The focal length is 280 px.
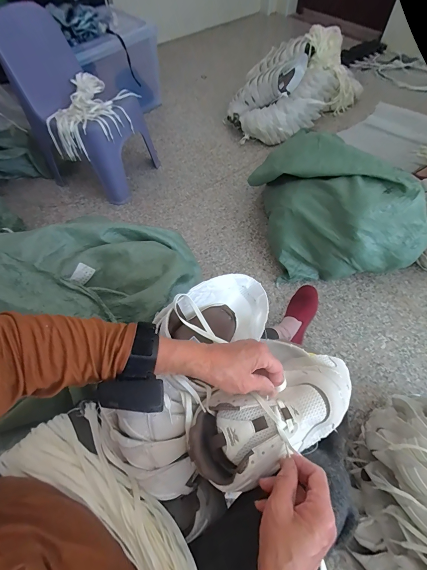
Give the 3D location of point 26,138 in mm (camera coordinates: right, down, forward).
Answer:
(-846, -659, 1253)

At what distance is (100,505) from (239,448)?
198 millimetres

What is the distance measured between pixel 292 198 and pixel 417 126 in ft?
3.40

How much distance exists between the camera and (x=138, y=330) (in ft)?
1.05

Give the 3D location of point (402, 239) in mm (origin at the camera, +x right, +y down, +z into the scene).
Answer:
(552, -133, 812)

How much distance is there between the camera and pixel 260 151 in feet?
4.49

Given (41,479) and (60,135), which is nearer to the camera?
(41,479)

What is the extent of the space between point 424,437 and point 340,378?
21.7 cm

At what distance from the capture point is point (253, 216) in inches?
46.24

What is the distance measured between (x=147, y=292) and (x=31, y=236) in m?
0.28

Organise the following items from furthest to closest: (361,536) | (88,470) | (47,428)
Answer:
(361,536) → (47,428) → (88,470)

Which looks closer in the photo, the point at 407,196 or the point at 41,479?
the point at 41,479

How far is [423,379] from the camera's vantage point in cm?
82.5

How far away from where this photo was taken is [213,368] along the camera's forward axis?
0.33 metres

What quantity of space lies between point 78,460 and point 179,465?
0.15m

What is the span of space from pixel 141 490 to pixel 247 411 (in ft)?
0.62

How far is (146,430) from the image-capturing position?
389 mm

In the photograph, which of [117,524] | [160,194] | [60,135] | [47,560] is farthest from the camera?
[160,194]

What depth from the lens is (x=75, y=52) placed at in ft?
3.77

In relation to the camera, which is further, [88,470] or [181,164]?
[181,164]

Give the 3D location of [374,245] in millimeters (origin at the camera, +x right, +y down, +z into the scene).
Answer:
(485, -117, 833)

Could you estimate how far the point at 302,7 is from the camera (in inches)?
80.34

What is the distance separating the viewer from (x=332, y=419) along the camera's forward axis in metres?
0.38
